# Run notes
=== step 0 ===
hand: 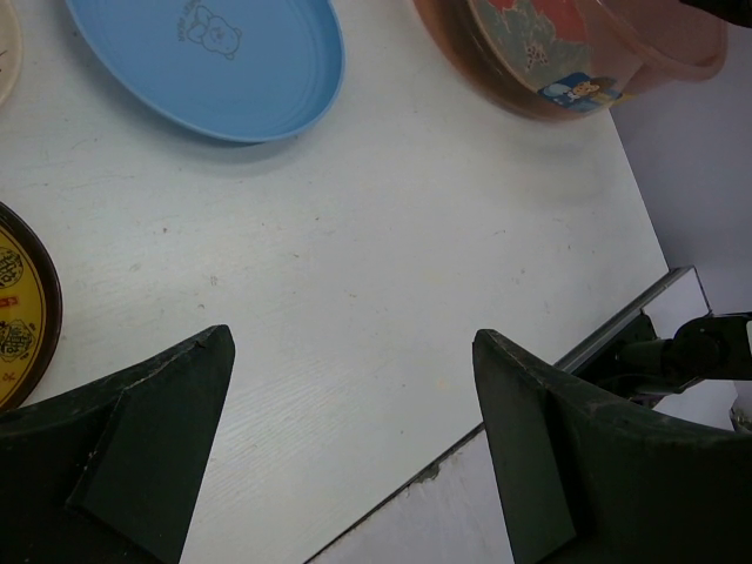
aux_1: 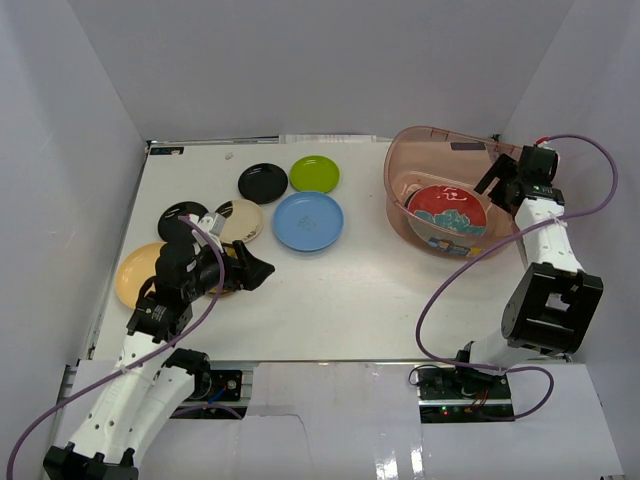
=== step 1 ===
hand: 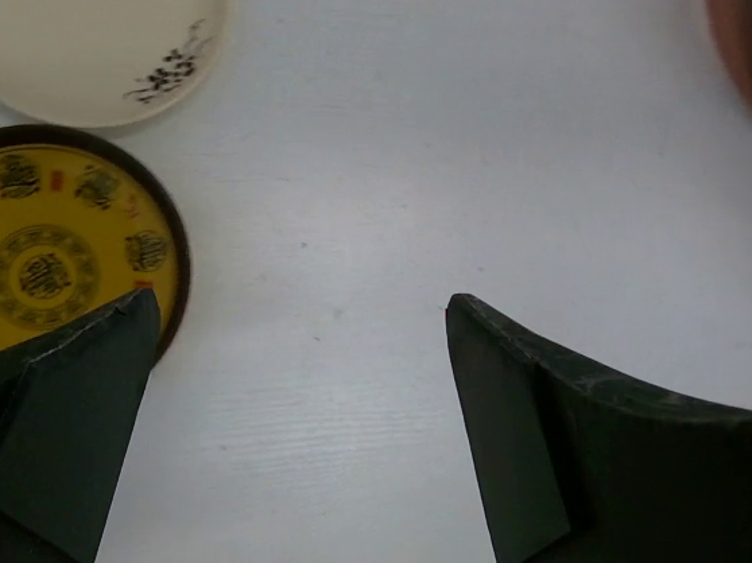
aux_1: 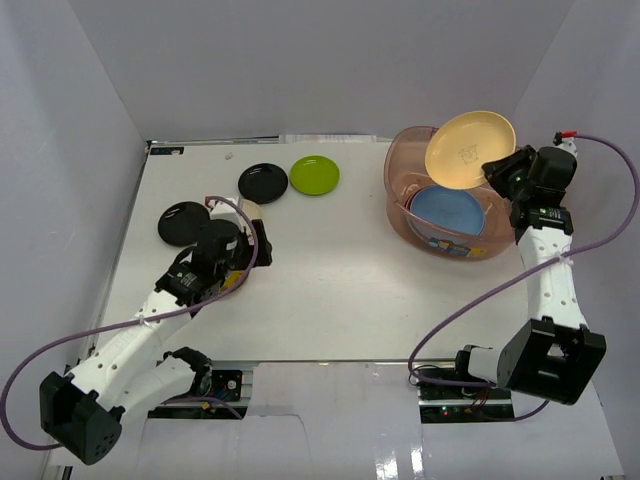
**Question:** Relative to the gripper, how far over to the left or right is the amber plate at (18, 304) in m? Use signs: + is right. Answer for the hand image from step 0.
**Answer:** -0.185

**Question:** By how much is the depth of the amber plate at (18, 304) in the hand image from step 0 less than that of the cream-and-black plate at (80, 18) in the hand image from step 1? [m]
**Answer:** 0.047

